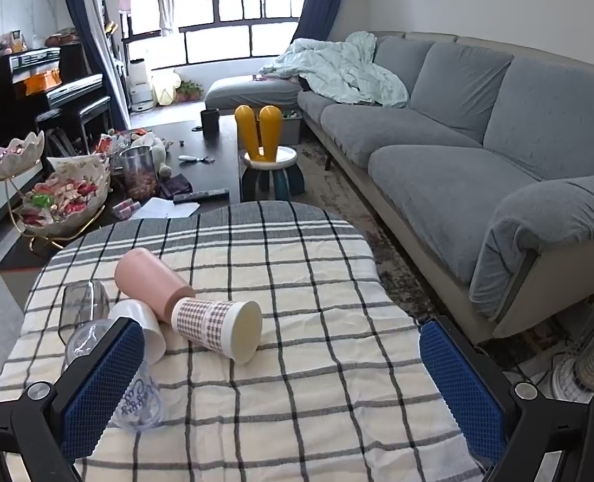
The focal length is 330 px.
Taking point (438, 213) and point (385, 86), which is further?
point (385, 86)

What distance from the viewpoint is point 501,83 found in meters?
1.21

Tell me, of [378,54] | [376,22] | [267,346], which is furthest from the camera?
[376,22]

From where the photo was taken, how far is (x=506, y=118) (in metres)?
1.16

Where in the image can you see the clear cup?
[138, 404]

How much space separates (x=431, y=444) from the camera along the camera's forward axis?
27.3cm

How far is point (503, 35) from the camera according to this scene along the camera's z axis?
129.1cm

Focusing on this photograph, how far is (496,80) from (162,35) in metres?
4.08

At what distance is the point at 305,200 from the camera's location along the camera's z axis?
171.7cm

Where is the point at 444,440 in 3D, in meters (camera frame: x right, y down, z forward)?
(0.153, 0.206, 0.275)

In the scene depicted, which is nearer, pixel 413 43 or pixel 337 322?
pixel 337 322

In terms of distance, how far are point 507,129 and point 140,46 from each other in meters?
4.65

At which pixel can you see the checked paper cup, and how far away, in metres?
(218,328), 0.342 metres

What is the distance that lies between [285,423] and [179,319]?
170 millimetres

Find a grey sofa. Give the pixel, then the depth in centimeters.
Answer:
[494, 155], 119.2 centimeters

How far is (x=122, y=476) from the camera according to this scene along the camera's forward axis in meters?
0.24

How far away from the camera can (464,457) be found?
0.833 feet

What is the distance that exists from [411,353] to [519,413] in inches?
13.46

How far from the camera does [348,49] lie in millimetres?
2371

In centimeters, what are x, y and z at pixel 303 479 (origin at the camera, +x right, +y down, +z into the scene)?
(0.8, 22.3, 25.4)
